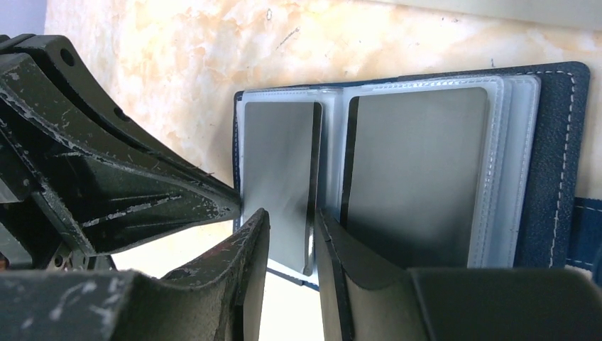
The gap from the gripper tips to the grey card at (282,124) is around 1.8 in.
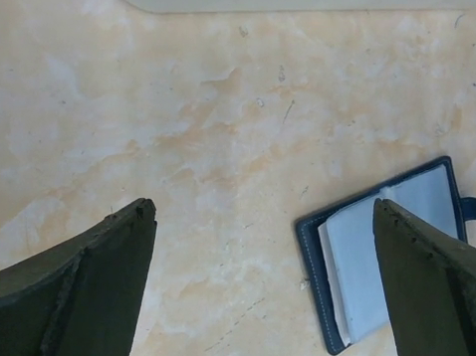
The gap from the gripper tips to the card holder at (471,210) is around 11.5 in.
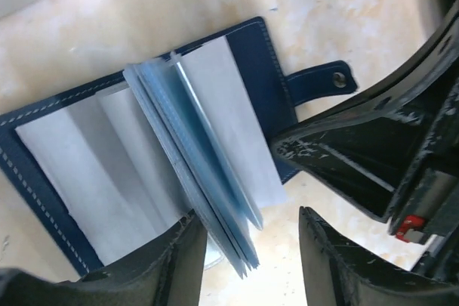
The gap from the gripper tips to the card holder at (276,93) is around 3.9 in.
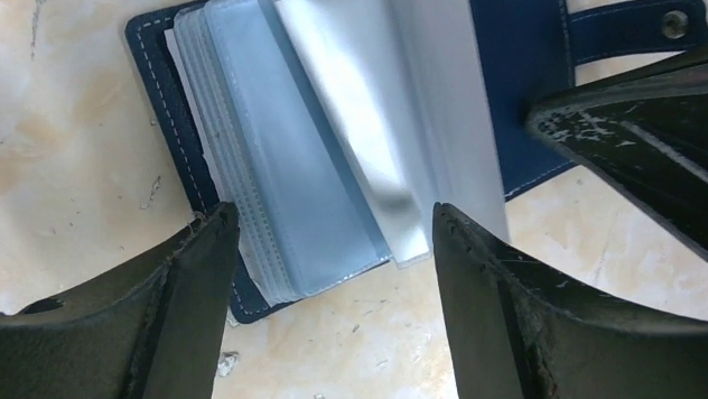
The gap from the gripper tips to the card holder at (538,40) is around 4.4 in.
